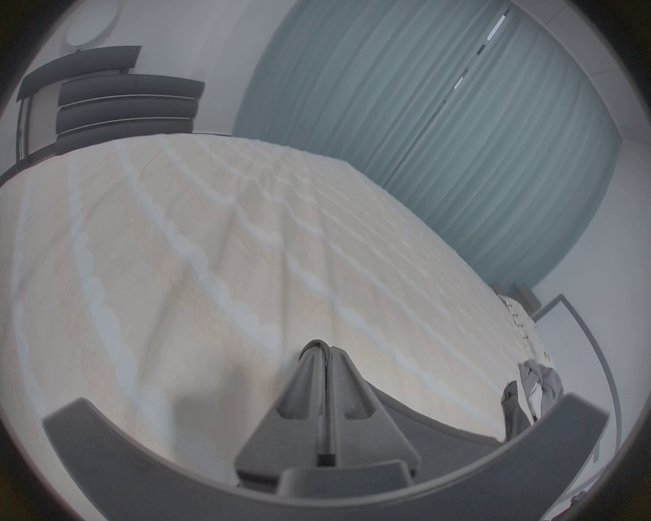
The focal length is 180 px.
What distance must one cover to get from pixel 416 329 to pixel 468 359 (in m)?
0.137

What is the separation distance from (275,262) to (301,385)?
0.375ft

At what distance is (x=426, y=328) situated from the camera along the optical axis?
21.4 cm

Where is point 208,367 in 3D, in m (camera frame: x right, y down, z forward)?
(-0.067, 0.061, 0.080)

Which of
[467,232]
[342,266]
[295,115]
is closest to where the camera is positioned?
[342,266]

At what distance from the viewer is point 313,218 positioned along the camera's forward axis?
25.7cm

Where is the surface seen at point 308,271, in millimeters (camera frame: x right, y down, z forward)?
(-17, 10, 175)

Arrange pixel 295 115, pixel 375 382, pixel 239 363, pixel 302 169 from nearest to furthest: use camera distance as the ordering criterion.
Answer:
pixel 239 363 → pixel 375 382 → pixel 302 169 → pixel 295 115

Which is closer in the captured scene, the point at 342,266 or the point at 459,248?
the point at 342,266

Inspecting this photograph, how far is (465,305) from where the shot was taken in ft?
1.202

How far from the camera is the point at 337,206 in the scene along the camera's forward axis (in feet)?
1.138

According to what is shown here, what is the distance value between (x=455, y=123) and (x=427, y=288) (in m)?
1.315

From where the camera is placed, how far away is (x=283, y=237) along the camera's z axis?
18.8cm

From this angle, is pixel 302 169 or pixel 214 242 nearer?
pixel 214 242

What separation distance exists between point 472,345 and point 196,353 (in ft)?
1.330

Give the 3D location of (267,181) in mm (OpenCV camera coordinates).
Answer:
(-98, -134, 275)

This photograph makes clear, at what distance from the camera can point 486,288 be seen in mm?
751

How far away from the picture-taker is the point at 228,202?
187mm

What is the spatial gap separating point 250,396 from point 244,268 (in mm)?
95

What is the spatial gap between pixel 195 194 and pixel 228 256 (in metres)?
0.108

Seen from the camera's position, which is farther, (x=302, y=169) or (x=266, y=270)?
(x=302, y=169)

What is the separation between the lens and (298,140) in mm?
1371

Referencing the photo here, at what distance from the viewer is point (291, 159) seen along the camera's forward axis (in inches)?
17.79
